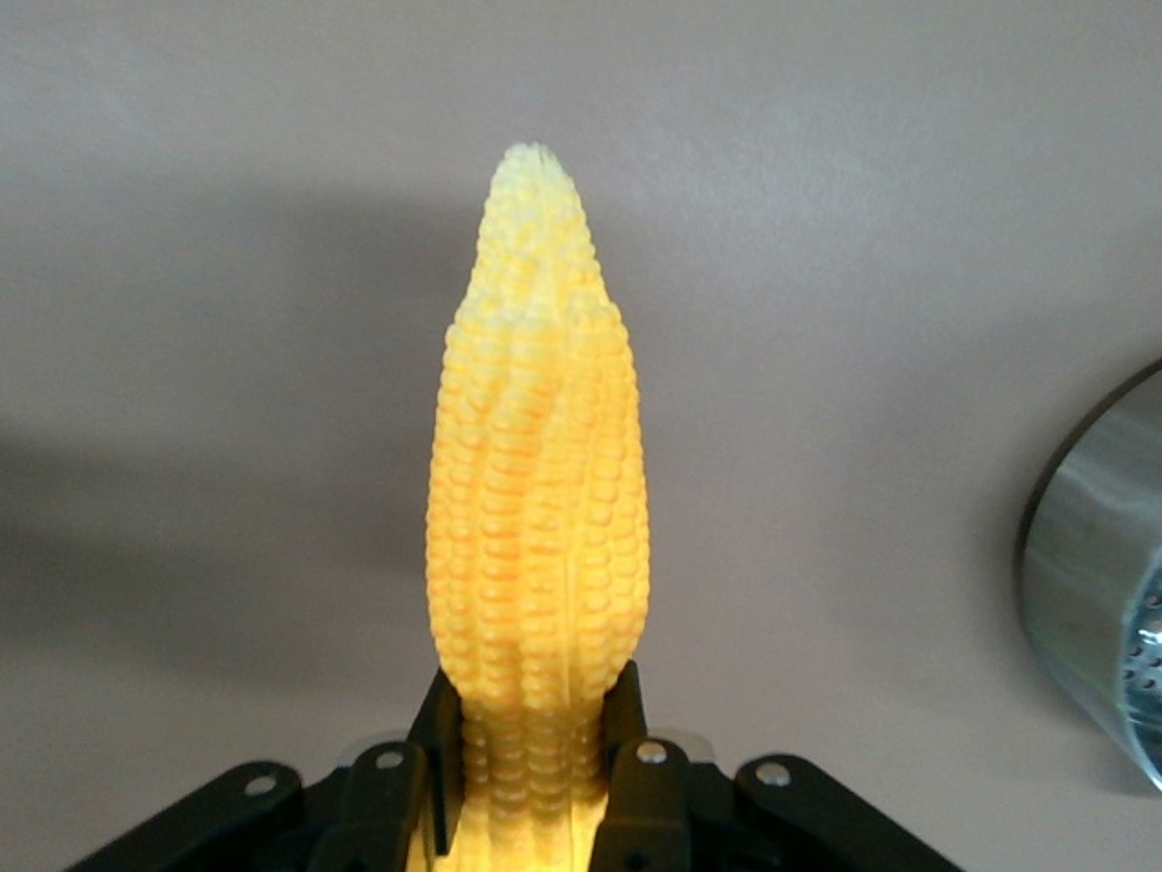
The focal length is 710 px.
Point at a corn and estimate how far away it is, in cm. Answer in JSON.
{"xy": [538, 536], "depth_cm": 12.7}
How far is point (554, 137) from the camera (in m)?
0.313
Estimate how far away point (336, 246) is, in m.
0.330
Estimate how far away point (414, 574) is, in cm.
38.1
